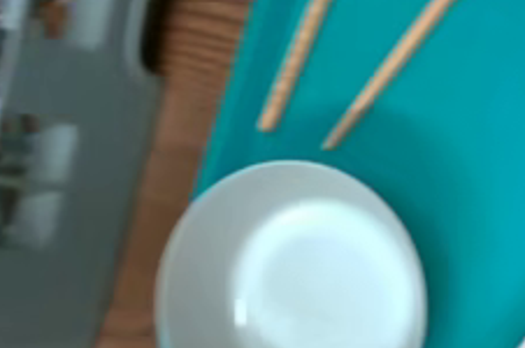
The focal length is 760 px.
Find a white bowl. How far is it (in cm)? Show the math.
Position in the image: (291, 295)
Endpoints: (156, 307), (423, 307)
Span in pixels = 423 - 156 = 267 px
Actual span ≈ 11.8 cm
Depth = focal length · actual span / span in pixels = 760 · 11.8 / 267 = 33.6 cm
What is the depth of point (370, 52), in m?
0.346
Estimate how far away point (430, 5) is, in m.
0.328
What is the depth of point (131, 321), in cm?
40.8
